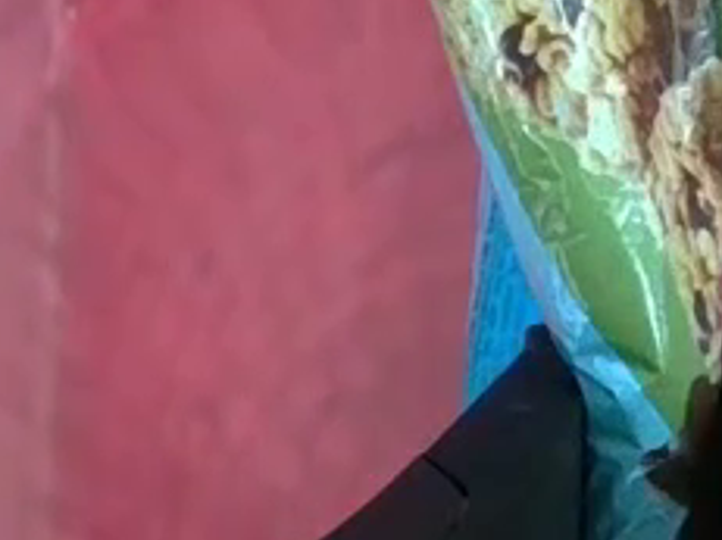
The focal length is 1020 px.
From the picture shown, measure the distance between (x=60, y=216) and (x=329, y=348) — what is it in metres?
0.069

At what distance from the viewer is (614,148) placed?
84mm

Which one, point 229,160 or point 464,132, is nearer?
point 464,132

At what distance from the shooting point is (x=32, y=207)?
23.5 cm

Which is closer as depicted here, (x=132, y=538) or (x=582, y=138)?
(x=582, y=138)

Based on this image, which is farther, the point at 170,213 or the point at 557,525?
the point at 170,213

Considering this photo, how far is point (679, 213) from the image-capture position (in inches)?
3.33

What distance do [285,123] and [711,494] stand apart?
0.147 meters

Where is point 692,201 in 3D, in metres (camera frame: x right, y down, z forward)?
(0.029, -0.006, 0.085)

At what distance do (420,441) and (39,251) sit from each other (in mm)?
94

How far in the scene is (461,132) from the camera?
201mm

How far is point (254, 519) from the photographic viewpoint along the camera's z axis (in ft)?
0.722

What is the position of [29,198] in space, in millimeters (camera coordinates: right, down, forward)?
(-69, -16, 234)

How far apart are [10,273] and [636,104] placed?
0.175 m

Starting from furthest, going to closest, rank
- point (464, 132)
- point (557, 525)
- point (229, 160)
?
point (229, 160)
point (464, 132)
point (557, 525)

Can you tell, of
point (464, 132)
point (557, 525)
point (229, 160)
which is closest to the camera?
point (557, 525)

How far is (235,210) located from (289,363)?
0.034 meters

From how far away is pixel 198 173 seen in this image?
0.742 feet

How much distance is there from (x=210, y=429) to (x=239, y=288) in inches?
1.18

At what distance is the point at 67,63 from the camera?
238mm

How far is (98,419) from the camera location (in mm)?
235

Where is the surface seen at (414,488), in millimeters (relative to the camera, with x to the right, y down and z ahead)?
(4, 15, 71)

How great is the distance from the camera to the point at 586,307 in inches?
3.39
